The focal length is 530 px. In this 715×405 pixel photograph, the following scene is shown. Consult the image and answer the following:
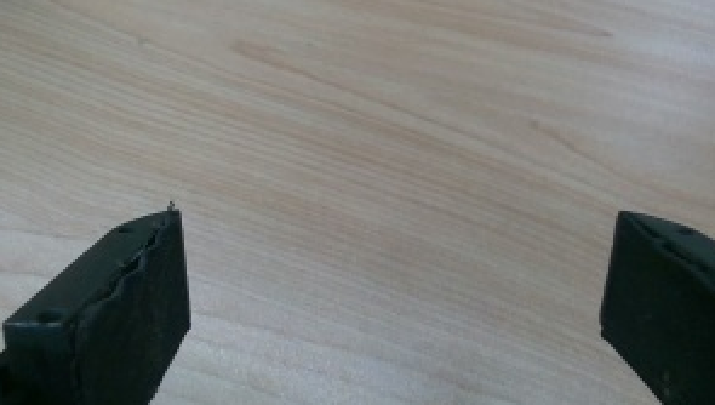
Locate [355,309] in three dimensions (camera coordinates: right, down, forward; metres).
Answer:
(-0.001, 0.032, 0.156)

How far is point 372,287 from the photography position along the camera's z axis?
16.0 centimetres

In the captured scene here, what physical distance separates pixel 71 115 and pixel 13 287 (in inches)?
2.53

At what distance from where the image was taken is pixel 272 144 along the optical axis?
0.602ft

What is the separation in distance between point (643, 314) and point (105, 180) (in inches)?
6.25

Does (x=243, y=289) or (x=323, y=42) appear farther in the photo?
(x=323, y=42)

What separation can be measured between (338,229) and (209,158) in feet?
0.168

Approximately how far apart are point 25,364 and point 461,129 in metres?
0.157

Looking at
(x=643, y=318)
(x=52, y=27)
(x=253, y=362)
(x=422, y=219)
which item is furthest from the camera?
(x=52, y=27)

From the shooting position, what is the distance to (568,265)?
6.58 inches

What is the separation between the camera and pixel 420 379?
0.148 meters

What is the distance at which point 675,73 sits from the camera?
0.689ft

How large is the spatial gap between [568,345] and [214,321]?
0.340 ft

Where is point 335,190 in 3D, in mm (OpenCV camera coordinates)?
(-7, -4, 176)

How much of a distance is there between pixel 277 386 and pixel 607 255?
4.35 inches

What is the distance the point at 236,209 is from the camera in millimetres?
170

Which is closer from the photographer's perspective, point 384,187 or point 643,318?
point 643,318

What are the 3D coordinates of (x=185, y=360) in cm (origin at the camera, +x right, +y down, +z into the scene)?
(-4.8, 4.4, 14.7)

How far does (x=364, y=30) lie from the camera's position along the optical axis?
8.36 inches

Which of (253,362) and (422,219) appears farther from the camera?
(422,219)

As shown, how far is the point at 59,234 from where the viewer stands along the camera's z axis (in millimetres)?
163

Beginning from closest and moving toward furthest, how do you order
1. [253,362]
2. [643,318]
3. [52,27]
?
[643,318] < [253,362] < [52,27]

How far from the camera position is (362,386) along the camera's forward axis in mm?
146
